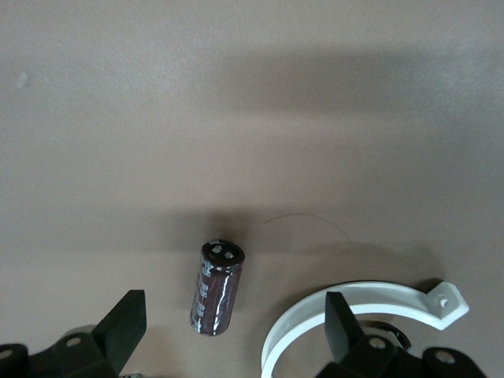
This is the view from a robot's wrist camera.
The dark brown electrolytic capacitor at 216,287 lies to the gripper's left.
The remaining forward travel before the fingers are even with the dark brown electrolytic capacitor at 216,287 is 35 mm.
